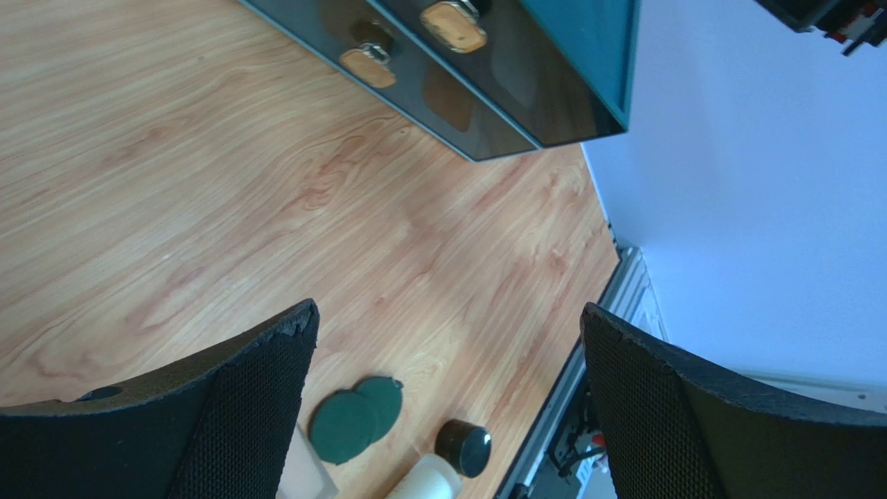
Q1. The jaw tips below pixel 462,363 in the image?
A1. No.

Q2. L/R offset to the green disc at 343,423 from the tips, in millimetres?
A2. 78mm left.

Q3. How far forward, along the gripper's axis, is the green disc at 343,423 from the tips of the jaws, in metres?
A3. 0.034m.

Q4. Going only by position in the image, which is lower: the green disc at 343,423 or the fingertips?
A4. The green disc at 343,423.

